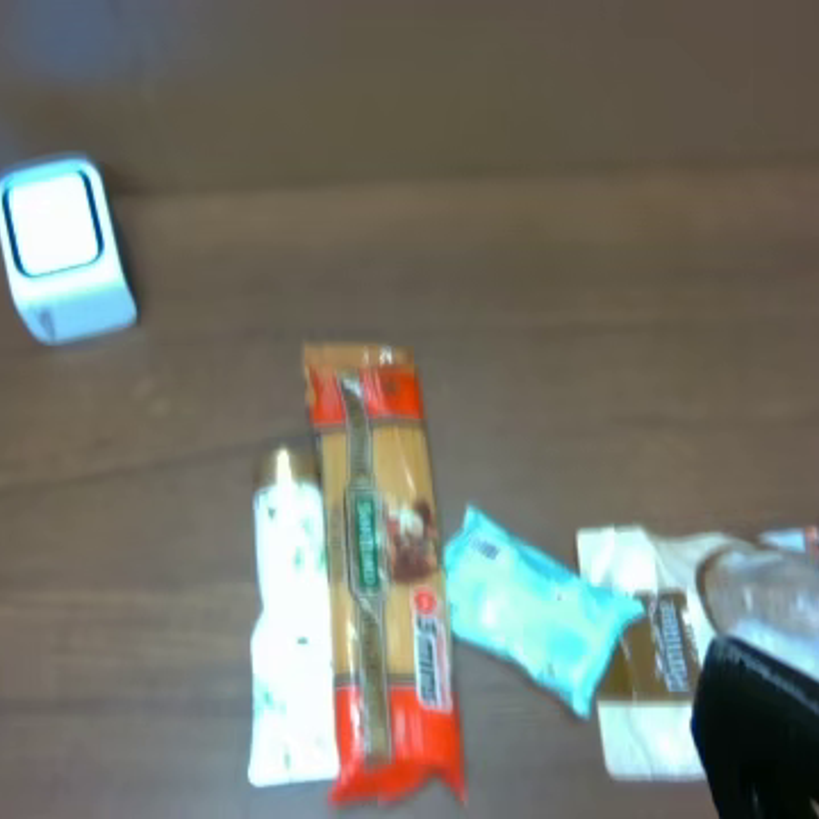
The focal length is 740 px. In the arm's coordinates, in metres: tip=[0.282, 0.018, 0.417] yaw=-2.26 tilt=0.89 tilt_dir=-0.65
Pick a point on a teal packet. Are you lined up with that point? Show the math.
Teal packet: at (540, 617)
Where the gripper would land if it went straight down: (366, 754)
Error right in the picture ~ 0.113 m
Error up in the picture ~ 0.083 m
Picture right, in the arm's axes = (cos(yaw), sin(yaw)) = (cos(-2.26), sin(-2.26)) = (-0.636, -0.772)
Picture up, in the arm's axes = (-sin(yaw), cos(yaw)) = (0.772, -0.636)
Move = error right * picture right + error up * picture up = 0.113 * (-0.636, -0.772) + 0.083 * (0.772, -0.636) = (-0.008, -0.140) m
Goal = tip + move = (0.282, 0.018) + (-0.008, -0.140) = (0.274, -0.122) m
Length of the move = sqrt((-0.008)**2 + (-0.140)**2) = 0.140 m
Lined up (within 0.02 m)? 0.140 >= 0.02, so no
